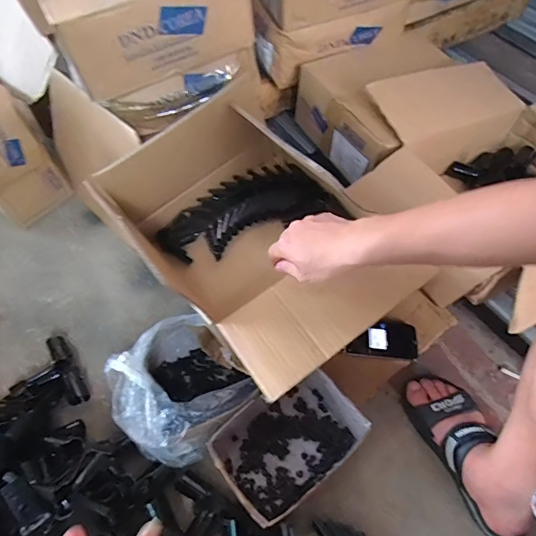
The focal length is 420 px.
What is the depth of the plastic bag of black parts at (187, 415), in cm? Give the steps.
Opposite edges: (114, 354), (199, 460)
True size ≈ 22.0 cm
Apparent size = √((199 − 114)² + (460 − 354)²) = 136 px
Depth = focal length × true size ÷ apparent size = 420 × 22.0 ÷ 136 = 67.9 cm
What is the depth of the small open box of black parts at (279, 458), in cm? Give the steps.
Opposite edges: (236, 498), (346, 397)
True size ≈ 23.2 cm
Apparent size = √((346 − 236)² + (498 − 397)²) = 149 px
Depth = focal length × true size ÷ apparent size = 420 × 23.2 ÷ 149 = 65.4 cm
